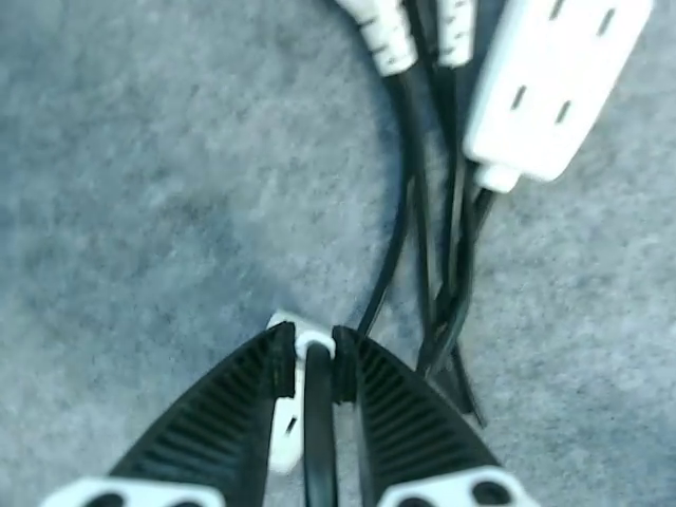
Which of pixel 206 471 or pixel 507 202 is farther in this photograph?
pixel 507 202

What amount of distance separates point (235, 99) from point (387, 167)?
5.0 centimetres

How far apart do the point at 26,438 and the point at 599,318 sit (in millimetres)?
238

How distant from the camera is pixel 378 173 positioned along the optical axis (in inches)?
5.88

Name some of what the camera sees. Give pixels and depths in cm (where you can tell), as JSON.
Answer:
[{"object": "white outlet block", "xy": [560, 86], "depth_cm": 11.8}, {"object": "small white plug", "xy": [287, 406]}]

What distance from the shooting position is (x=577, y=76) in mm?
116

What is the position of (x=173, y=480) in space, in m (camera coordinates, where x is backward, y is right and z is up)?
(-0.077, -0.029, -0.037)

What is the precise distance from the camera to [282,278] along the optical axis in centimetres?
16.5

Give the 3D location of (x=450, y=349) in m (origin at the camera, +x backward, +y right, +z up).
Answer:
(-0.156, 0.032, -0.031)

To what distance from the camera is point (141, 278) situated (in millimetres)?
170

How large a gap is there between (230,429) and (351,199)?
83mm

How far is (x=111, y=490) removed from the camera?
0.072 metres

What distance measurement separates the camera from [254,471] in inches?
3.47

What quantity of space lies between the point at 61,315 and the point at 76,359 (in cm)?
2.0

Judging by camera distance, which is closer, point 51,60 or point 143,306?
point 51,60

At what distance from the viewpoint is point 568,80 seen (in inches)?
4.60

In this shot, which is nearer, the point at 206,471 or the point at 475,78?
the point at 206,471

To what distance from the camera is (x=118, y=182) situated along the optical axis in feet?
0.512
